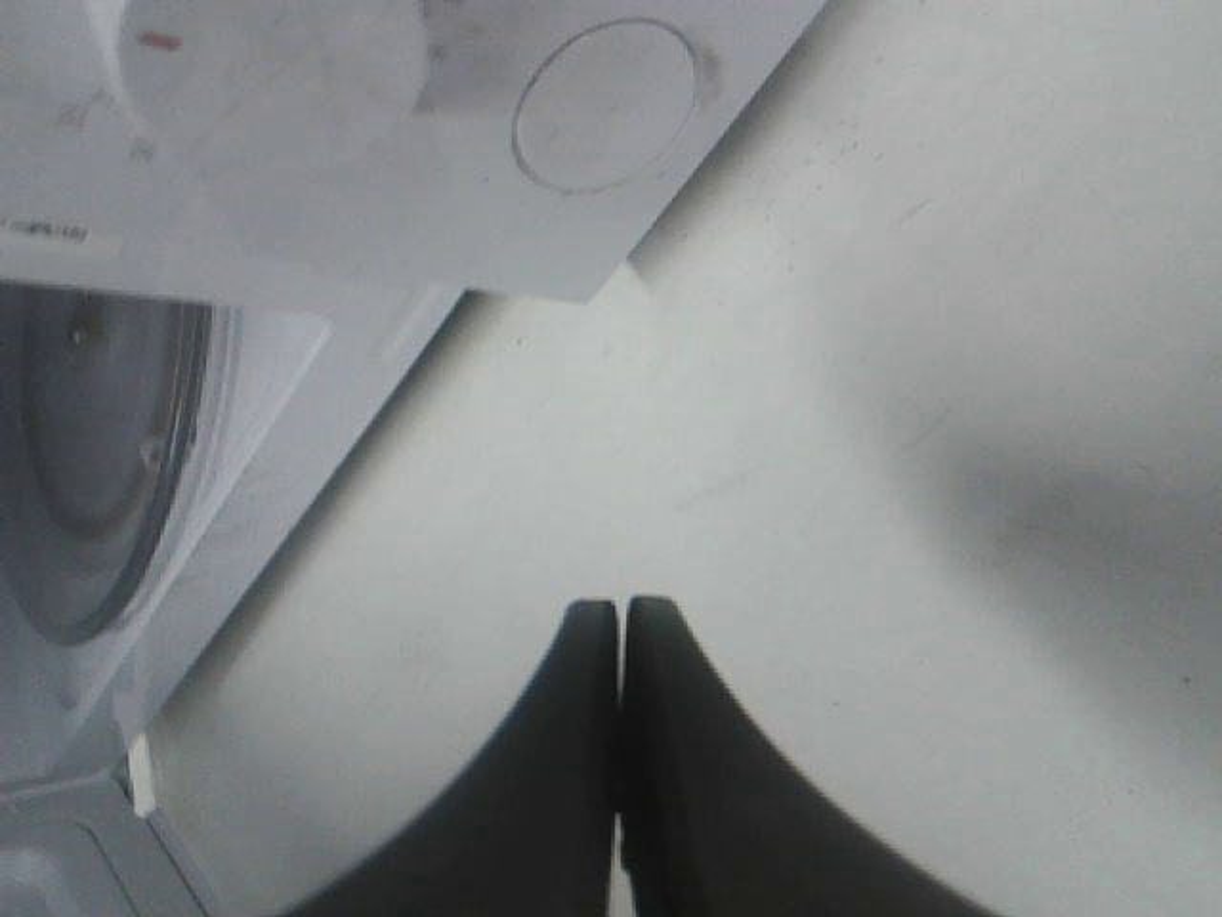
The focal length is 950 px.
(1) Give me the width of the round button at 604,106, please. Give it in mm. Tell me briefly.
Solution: About 34 millimeters, judging by the image.
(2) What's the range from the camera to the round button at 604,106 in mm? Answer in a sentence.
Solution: The depth is 164 millimeters.
